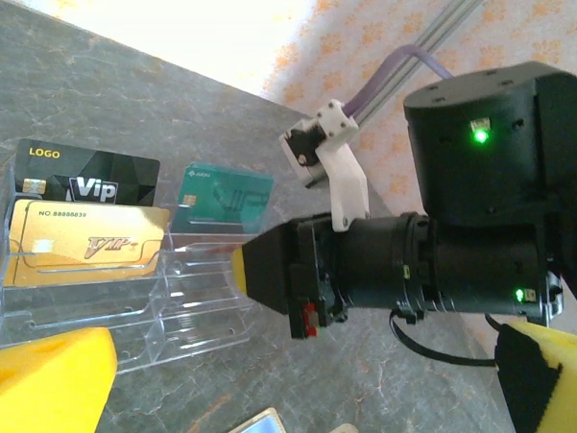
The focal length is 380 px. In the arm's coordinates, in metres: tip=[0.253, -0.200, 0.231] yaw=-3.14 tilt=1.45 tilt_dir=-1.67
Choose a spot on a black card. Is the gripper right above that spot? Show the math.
Black card: at (86, 179)
Going straight down, the gripper lands: below the picture
Gap right in the picture: about -0.083 m
Gap up in the picture: about 0.146 m
Picture right, in the arm's axes = (cos(yaw), sin(yaw)) = (cos(-3.14), sin(-3.14)) = (-1.000, -0.002)
Picture up, in the arm's axes = (-sin(yaw), cos(yaw)) = (0.002, -1.000)
Move = gap right * picture right + gap up * picture up = -0.083 * (-1.000, -0.002) + 0.146 * (0.002, -1.000) = (0.083, -0.146) m
New position = tip + move = (0.253, -0.200) + (0.083, -0.146) = (0.336, -0.346) m
Length of the move = sqrt(0.083^2 + (-0.146)^2) = 0.168 m
Lined up (within 0.02 m)? 0.168 >= 0.02, so no
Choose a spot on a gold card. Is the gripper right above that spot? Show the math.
Gold card: at (83, 242)
Going straight down, the gripper lands: below the picture
Gap right in the picture: about -0.064 m
Gap up in the picture: about 0.121 m
Picture right, in the arm's axes = (cos(yaw), sin(yaw)) = (cos(-3.14), sin(-3.14)) = (-1.000, -0.002)
Picture up, in the arm's axes = (-sin(yaw), cos(yaw)) = (0.002, -1.000)
Move = gap right * picture right + gap up * picture up = -0.064 * (-1.000, -0.002) + 0.121 * (0.002, -1.000) = (0.064, -0.121) m
New position = tip + move = (0.253, -0.200) + (0.064, -0.121) = (0.317, -0.321) m
Length of the move = sqrt(0.064^2 + (-0.121)^2) = 0.137 m
Lined up (within 0.02 m)? 0.137 >= 0.02, so no
